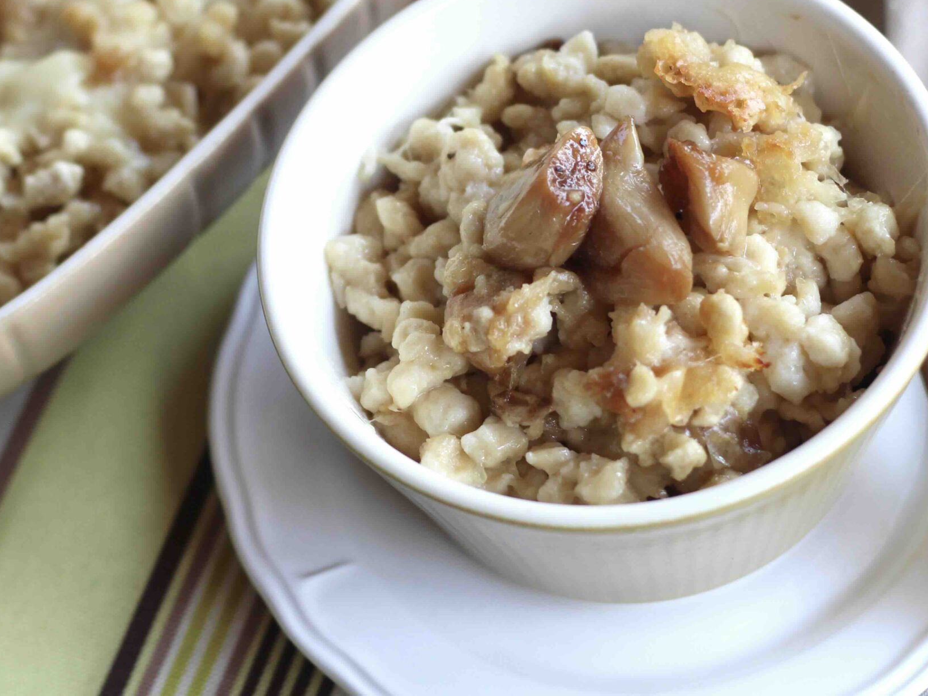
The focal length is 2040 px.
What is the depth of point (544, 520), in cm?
26.8
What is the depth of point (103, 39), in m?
0.353
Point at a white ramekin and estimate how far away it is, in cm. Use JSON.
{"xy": [613, 11], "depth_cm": 32.3}
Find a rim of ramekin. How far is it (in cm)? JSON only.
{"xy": [738, 486], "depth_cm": 26.6}
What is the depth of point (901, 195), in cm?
29.5
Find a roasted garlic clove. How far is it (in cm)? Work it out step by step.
Pixel: (634, 231)
Endpoints: (616, 128), (646, 302)
Apparent size = sqrt((646 - 616)^2 + (302 - 128)^2) = 177 px
Actual size: about 2.4 cm
Distance = focal length * actual size / apparent size = 2040 * 2.4 / 177 = 27.7 cm
